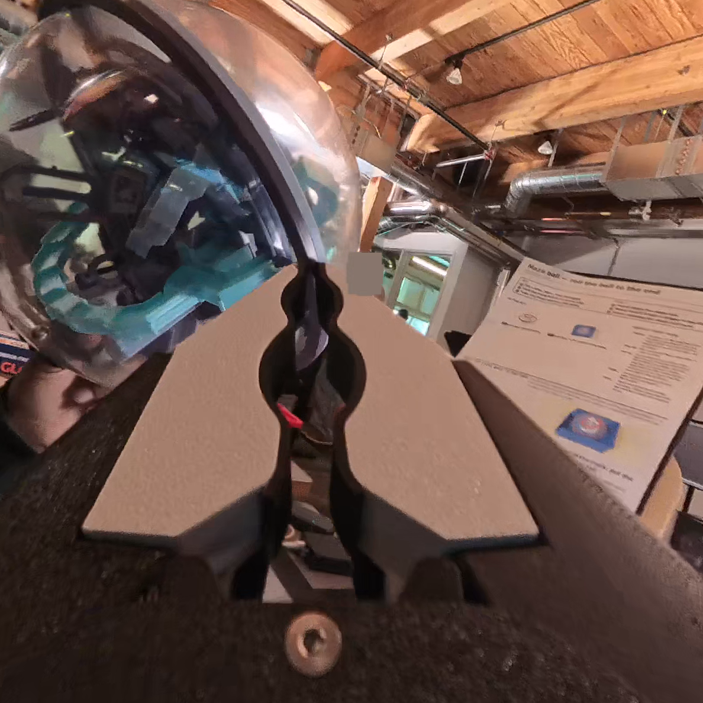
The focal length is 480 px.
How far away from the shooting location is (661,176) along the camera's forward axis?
10.067 ft

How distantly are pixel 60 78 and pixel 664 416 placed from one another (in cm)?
60.0

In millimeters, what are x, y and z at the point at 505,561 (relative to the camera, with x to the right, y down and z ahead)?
(19, 26, 66)

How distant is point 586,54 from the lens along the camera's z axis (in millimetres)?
3313

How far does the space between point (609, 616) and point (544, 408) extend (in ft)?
1.924

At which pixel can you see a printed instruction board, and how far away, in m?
[608, 364], 0.610 m

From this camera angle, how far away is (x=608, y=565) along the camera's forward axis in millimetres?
66

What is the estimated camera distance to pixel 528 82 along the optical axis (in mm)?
3808

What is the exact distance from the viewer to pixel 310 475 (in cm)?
108.5

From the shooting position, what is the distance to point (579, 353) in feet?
2.096

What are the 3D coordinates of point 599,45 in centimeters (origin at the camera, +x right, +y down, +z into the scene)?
(166.2, -208.6, 318.4)

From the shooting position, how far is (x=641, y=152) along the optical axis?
3.220m

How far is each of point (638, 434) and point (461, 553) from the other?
555 millimetres

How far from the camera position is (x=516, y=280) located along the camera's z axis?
76.1 centimetres
